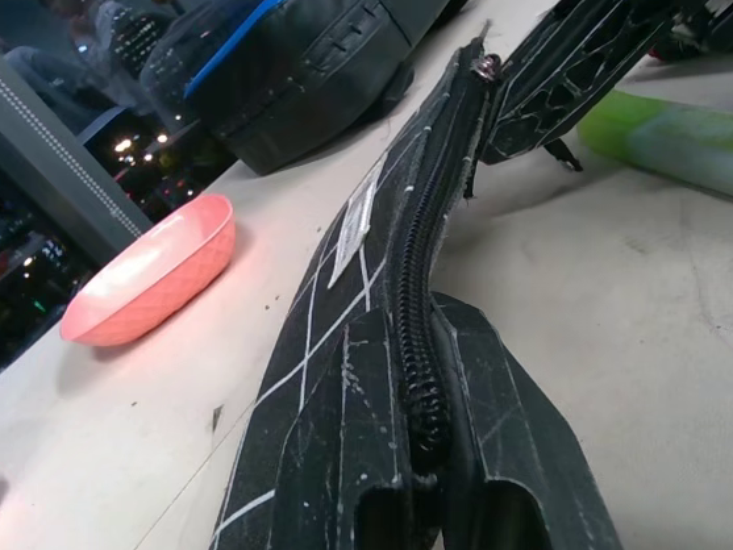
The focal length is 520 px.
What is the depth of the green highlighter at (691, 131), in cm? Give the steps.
True span ~ 2.6 cm
Opposite edges: (677, 179), (700, 106)
Span in pixels = sqrt((700 - 677)**2 + (179 - 106)**2) = 77 px
Distance = focal length * true span / span in pixels = 520 * 2.6 / 77 = 17.6 cm
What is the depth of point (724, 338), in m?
0.12
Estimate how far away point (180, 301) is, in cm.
35.0
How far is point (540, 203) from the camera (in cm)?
20.8
